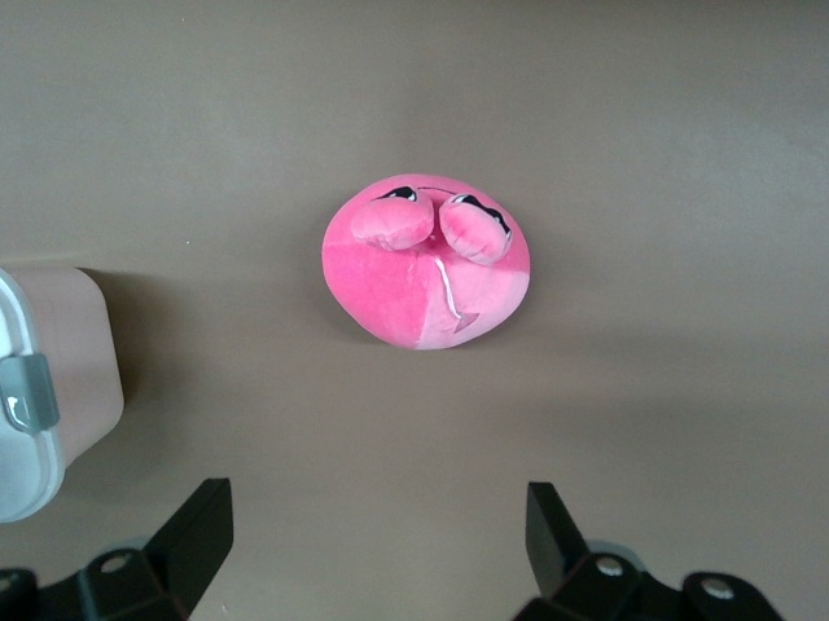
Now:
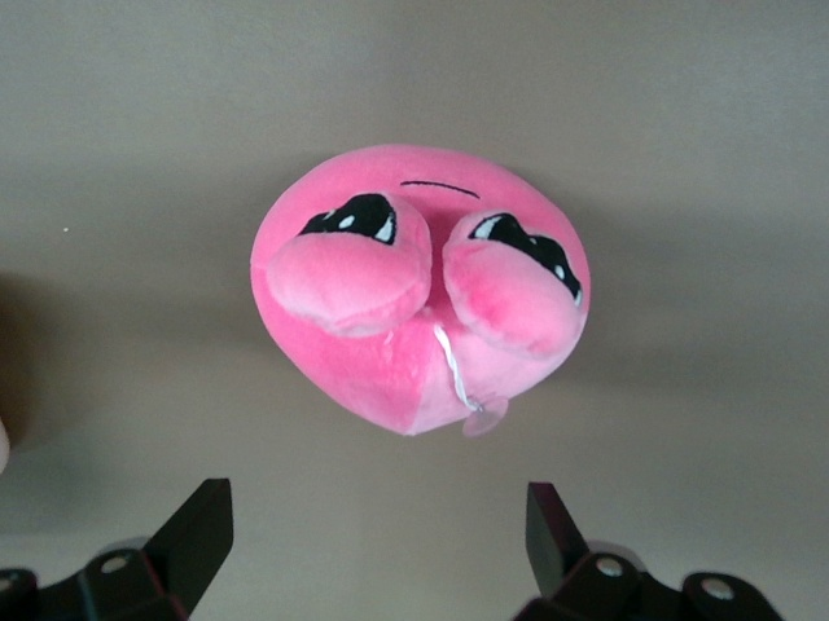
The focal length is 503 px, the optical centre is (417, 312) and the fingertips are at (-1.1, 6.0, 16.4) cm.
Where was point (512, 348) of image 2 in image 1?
[474, 252]
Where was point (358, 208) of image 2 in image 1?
[398, 189]
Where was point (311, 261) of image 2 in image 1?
[378, 208]
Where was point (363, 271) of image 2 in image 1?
[403, 210]
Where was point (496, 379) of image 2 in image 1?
[472, 301]
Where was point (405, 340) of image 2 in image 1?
[420, 267]
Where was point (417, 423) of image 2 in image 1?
[426, 326]
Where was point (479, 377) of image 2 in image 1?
[462, 297]
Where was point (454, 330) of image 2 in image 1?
[446, 261]
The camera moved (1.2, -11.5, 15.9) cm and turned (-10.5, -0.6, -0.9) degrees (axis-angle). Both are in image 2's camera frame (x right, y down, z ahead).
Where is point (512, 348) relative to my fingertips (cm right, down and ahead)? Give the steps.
In image 1: (474, 252)
Lens distortion: small
Without the rotation = (474, 252) rotated by (10.5, 0.6, 0.9) degrees = (483, 156)
Shift in y = 156 - 348 = -192 px
Pixels from centre = 156 - 312 = -156 px
Depth = (focal length * move down - pixels from centre * move ahead) / shift = (503 * (-11.5) - (-156) * 15.9) / (-192) = (-5784.5 - (-2480.4)) / (-192) = -3304.1 / (-192) = 17.2 cm
Right of the camera = (x - centre x) * depth / focal length = (512 - 417) * 17.2 / 503 = 3.2 cm
Down from the camera = (y - centre y) * depth / focal length = (348 - 312) * 17.2 / 503 = 1.2 cm
From the fingertips = (right, down, depth) - fingertips = (3.2, 1.2, 17.2) - (-1.1, 6.0, 16.4) = (4.3, -4.8, 0.8) cm
Between the fingers? no
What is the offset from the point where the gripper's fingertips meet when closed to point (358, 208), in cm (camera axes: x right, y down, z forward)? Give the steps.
In image 1: (398, 189)
Lens distortion: small
Without the rotation = (398, 189) rotated by (10.5, 0.6, 0.9) degrees = (405, 85)
Shift in y = 85 - 208 = -123 px
Pixels from centre = 85 - 312 = -227 px
Depth = (focal length * move down - pixels from centre * move ahead) / shift = (503 * (-11.5) - (-227) * 15.9) / (-123) = (-5784.5 - (-3609.3)) / (-123) = -2175.2 / (-123) = 17.7 cm
Right of the camera = (x - centre x) * depth / focal length = (358 - 417) * 17.7 / 503 = -2.1 cm
Down from the camera = (y - centre y) * depth / focal length = (208 - 312) * 17.7 / 503 = -3.7 cm
From the fingertips = (right, down, depth) - fingertips = (-2.1, -3.7, 17.7) - (-1.1, 6.0, 16.4) = (-1.0, -9.7, 1.3) cm
Between the fingers? no
